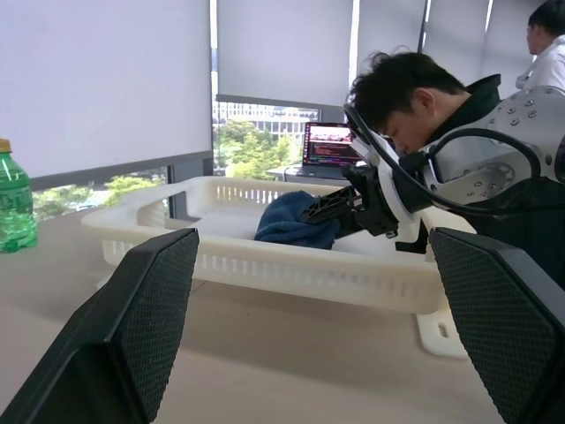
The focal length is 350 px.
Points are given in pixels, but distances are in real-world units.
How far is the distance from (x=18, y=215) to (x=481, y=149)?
1.865 feet

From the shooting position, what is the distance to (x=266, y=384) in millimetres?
269

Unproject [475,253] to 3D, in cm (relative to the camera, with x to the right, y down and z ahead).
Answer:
(4.5, 0.9, 7.9)

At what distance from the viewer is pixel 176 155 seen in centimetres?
113.8

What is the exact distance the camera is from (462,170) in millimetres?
274

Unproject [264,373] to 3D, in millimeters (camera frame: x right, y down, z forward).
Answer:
(-13, 129, 283)

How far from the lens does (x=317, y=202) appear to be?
1.235 ft

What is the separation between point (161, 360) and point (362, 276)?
20.3 cm

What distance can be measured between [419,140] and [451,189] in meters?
0.552

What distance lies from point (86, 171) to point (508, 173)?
86.7 cm

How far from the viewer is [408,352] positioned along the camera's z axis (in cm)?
31.1

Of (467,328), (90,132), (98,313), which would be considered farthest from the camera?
(90,132)

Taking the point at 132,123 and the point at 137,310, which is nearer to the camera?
the point at 137,310

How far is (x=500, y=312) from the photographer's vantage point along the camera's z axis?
70 mm

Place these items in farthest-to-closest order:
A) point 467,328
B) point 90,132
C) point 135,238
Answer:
point 90,132 > point 135,238 > point 467,328

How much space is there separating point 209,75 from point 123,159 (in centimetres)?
48.8

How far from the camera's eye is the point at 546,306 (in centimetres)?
6.0

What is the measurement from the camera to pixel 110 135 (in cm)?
88.5

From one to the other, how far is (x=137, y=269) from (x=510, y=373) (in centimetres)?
7.6

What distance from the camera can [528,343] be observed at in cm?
6.2

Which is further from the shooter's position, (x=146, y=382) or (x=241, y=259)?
(x=241, y=259)

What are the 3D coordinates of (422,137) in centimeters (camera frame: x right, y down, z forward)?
(32.0, -17.4, 77.8)

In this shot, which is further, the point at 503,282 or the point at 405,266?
the point at 405,266
